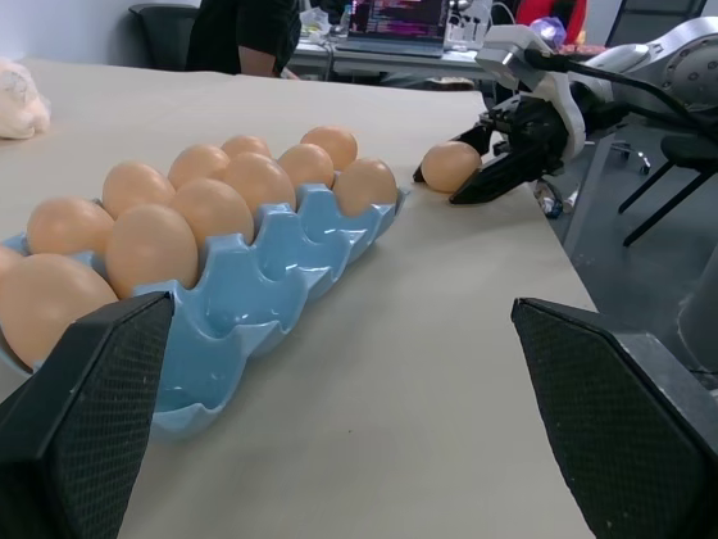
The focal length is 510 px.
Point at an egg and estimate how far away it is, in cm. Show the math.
Location: (450, 166)
Edge pixels: (427, 185), (467, 145)
Apparent size = sqrt((467 - 427)^2 + (185 - 145)^2) = 57 px
True size: about 4.2 cm
Distance = focal length * true size / apparent size = 510 * 4.2 / 57 = 37.6 cm
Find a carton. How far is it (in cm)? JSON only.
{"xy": [233, 306], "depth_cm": 21.3}
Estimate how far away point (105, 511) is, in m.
0.070
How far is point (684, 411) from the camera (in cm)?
6.1
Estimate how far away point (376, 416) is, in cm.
18.9
